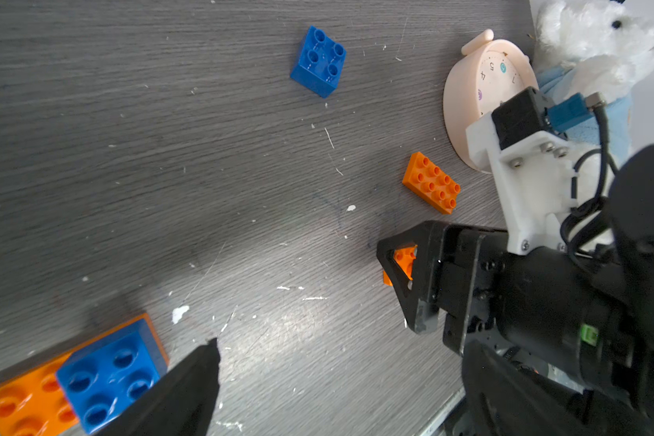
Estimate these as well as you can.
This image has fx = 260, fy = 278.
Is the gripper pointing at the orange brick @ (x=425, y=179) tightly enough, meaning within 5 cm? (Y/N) N.
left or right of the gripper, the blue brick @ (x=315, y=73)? Left.
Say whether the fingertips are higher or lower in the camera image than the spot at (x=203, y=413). Higher.
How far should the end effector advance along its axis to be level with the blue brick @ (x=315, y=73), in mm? 147 mm.
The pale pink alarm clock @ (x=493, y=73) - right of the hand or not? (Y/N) Y.
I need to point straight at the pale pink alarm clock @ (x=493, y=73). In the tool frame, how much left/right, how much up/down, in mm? Right by 165 mm, then up by 85 mm.
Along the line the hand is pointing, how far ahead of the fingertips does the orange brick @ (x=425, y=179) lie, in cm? 17.4 cm.
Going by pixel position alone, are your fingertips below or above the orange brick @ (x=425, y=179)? Below.
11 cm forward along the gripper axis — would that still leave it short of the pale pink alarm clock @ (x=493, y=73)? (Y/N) Y.
